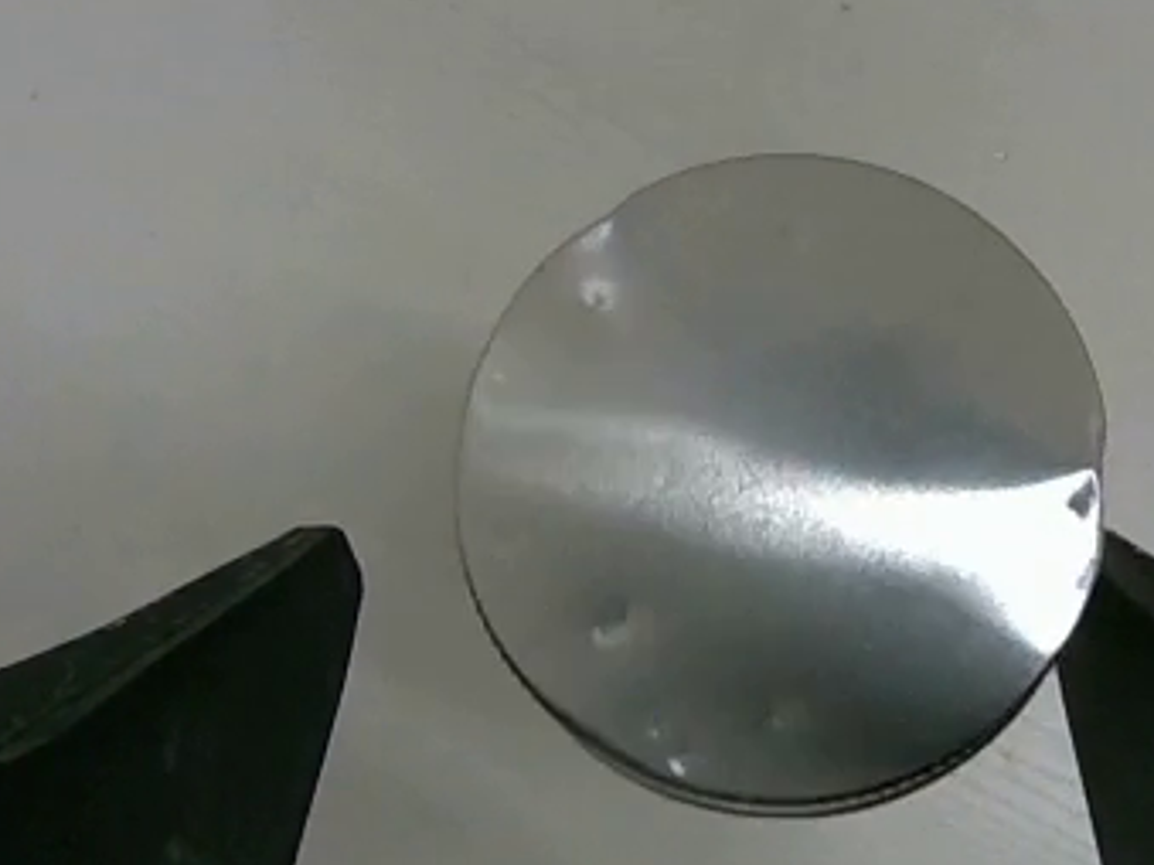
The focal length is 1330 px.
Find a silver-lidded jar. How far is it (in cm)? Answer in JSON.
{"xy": [781, 471], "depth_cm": 11.9}
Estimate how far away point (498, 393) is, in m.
0.12
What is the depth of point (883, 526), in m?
0.12
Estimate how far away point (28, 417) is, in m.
0.27
